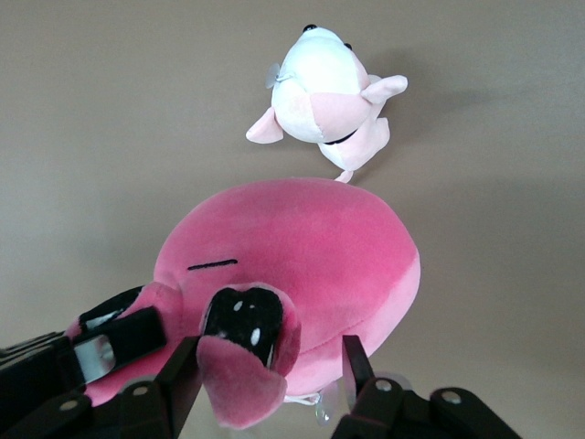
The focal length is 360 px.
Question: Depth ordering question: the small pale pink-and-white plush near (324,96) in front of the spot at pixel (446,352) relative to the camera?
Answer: Yep

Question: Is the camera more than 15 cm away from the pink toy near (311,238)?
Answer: Yep

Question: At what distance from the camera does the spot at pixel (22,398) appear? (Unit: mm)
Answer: 131 mm

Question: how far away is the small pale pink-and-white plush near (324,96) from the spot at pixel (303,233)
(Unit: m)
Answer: 0.196 m

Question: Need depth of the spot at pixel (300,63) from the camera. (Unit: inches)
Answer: 13.4 in

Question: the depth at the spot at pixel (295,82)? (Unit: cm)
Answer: 34.3 cm

